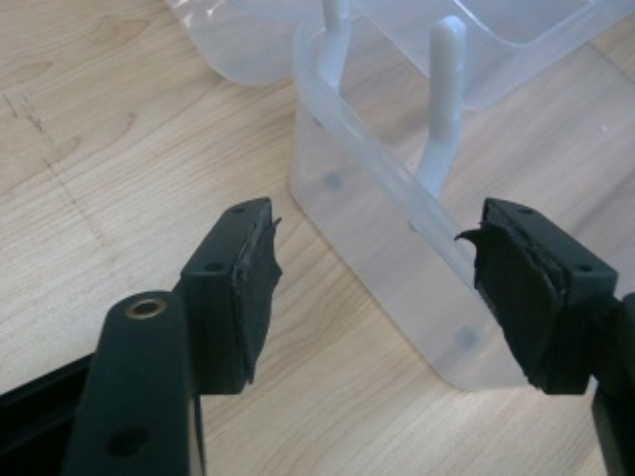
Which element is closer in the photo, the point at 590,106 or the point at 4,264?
the point at 4,264

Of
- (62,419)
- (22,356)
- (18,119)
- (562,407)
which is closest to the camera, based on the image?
(62,419)

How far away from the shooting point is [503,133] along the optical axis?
301 millimetres

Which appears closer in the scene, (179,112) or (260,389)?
(260,389)

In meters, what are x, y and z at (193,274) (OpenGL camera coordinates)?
(-0.022, -0.007, -0.079)

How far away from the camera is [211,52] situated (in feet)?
0.95

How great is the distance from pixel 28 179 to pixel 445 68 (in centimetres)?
22.7

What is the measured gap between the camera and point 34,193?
0.24m

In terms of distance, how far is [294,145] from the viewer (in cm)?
22.2

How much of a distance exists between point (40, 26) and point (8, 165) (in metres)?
0.10

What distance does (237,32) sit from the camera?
0.30 metres

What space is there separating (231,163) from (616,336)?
0.746ft

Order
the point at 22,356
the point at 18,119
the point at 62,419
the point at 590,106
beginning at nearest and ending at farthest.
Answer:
the point at 62,419 → the point at 22,356 → the point at 18,119 → the point at 590,106

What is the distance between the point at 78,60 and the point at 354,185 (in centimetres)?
19.5

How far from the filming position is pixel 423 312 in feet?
0.79

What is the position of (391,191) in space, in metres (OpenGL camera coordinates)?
(0.027, 0.017, -0.156)

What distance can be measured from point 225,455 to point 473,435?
0.411 feet

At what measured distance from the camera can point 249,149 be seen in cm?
26.7

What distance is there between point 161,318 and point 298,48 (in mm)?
131

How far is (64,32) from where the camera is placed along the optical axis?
282mm

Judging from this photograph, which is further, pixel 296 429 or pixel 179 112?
pixel 179 112

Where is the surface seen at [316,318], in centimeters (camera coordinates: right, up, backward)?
(0.0, -4.3, -23.3)

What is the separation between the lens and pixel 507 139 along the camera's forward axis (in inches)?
11.79
